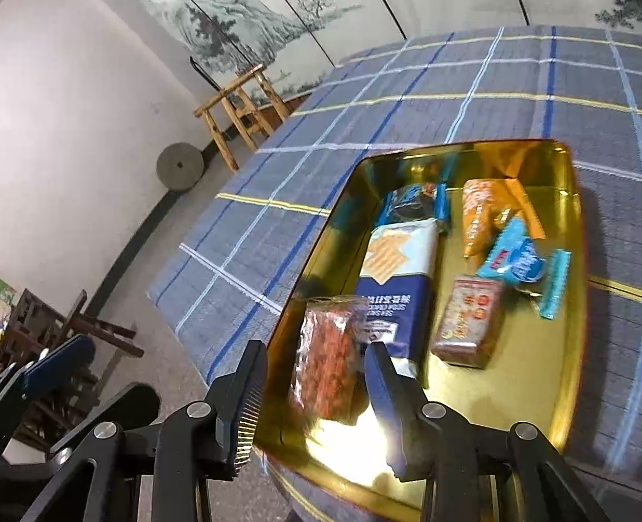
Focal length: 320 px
What's the depth of point column 121, row 49 in this frame?
207.5 cm
How far would I have to move to get from point column 250, row 400 to point column 203, row 305 in a straight line?
29.9 cm
Tell me the distance from the camera to point column 365, row 298.
21.4 cm
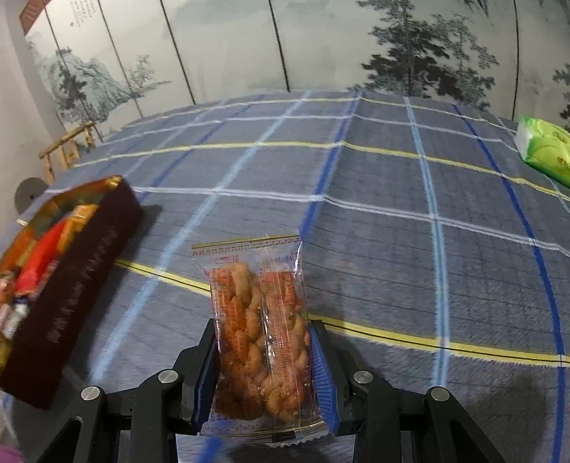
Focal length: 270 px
What's the depth of point column 166, row 163 in this frame?
35.8 cm
How far would I have to move to get from point column 125, row 117 to point column 234, row 53 in a straight line?
95.7 cm
Tell me the distance from the camera to point column 213, row 382.
8.4 cm
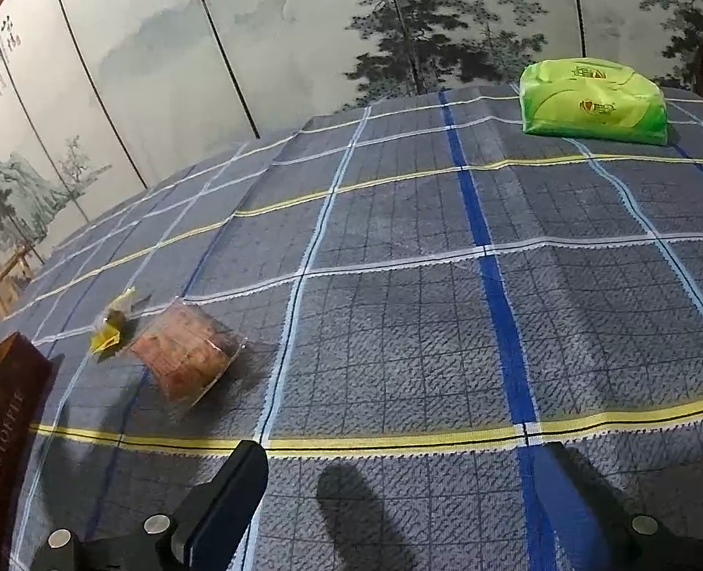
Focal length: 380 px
What's the depth of point column 211, row 134 in this frame?
111.7 cm
How far would I have to move to get from point column 285, row 183 to point column 307, row 368 in a straight line?
24.6 cm
Tell me the distance from the camera to point column 562, row 310.
15.1 cm
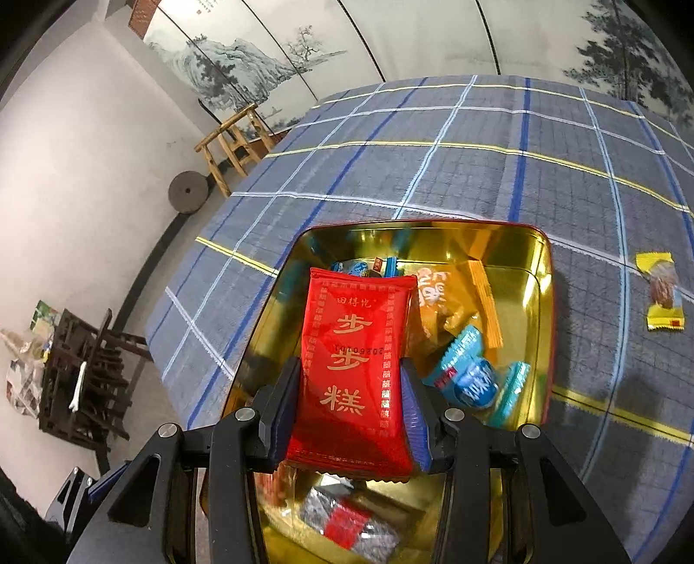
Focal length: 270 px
What's the depth of point column 237, row 243 in this frame?
34.8 cm
How far would I have to move to get from point column 351, row 230 to point column 237, row 243 in a straight line?
22.3 cm
Tell me the distance from the camera to point column 243, row 323.
26.3 cm
